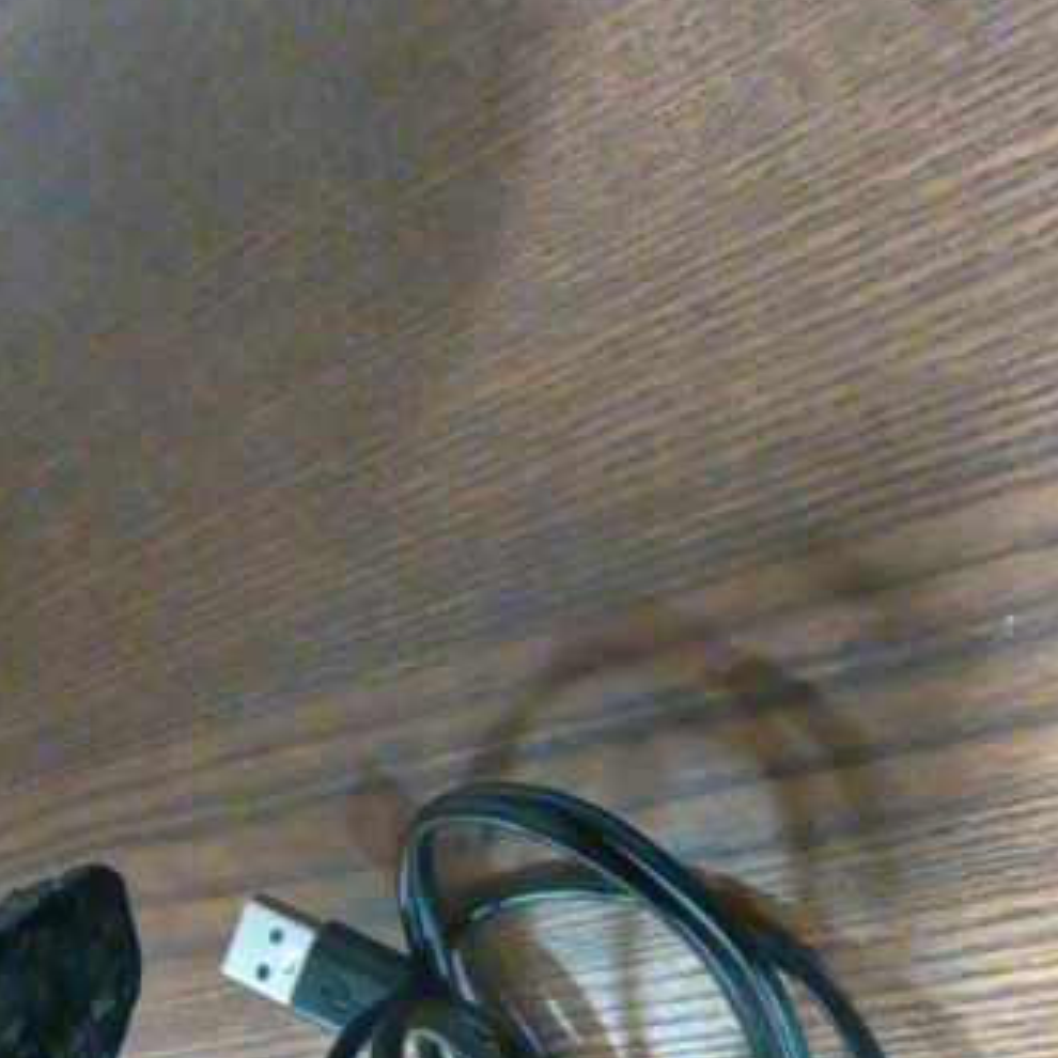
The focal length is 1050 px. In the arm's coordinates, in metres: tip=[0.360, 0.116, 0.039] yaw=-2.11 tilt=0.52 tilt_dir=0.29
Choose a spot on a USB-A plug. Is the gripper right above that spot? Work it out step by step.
USB-A plug: at (315, 966)
Where the gripper would land: (786, 786)
Gap right in the image: about -0.065 m
Gap up in the image: about -0.030 m
Image right, in the arm's axes = (cos(yaw), sin(yaw)) = (cos(-2.11), sin(-2.11)) = (-0.513, -0.858)
Image up, in the arm's axes = (-sin(yaw), cos(yaw)) = (0.858, -0.513)
Move = gap right * image right + gap up * image up = -0.065 * (-0.513, -0.858) + (-0.030) * (0.858, -0.513) = (0.008, 0.071) m
New position = tip + move = (0.360, 0.116) + (0.008, 0.071) = (0.368, 0.187) m
Length of the move = sqrt(0.008^2 + 0.071^2) = 0.071 m
Lined up (within 0.02 m)? 0.071 >= 0.02, so no
